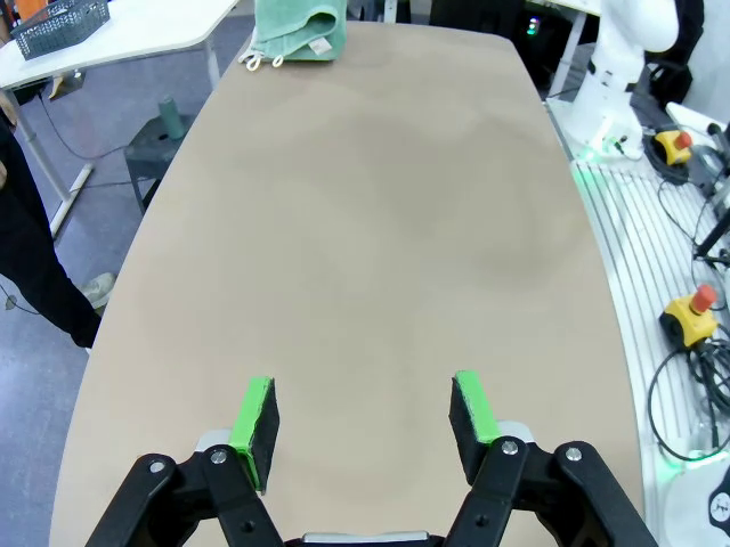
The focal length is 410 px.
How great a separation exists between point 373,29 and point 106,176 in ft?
5.64

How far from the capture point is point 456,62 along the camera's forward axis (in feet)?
2.39

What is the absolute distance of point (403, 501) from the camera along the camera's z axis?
12.78 inches

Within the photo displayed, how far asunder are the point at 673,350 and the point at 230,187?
0.74 meters

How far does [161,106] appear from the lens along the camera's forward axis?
118.8 centimetres

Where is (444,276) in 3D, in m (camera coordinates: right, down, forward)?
(0.089, -0.005, 0.453)

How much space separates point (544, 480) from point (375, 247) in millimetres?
393

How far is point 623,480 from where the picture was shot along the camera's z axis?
1.064 ft

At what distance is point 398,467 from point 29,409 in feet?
5.13

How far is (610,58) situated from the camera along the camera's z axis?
0.64m

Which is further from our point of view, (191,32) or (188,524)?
(191,32)

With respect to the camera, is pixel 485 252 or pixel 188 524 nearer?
pixel 188 524

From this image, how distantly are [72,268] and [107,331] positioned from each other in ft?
4.89

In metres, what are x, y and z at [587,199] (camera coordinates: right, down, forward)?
(0.443, -0.160, 0.726)

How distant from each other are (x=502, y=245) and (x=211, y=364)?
1.161 ft

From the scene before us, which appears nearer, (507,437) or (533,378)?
(507,437)

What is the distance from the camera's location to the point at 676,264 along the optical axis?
654 mm

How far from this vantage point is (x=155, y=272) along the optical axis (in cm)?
44.7

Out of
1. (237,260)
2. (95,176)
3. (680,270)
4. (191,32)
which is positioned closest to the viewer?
(237,260)

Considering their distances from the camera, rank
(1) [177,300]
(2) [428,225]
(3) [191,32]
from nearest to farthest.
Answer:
(1) [177,300] → (2) [428,225] → (3) [191,32]

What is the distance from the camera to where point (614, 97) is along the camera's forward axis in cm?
69.4

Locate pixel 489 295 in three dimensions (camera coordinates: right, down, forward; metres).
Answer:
(0.139, 0.016, 0.441)

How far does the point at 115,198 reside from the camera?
1747 mm
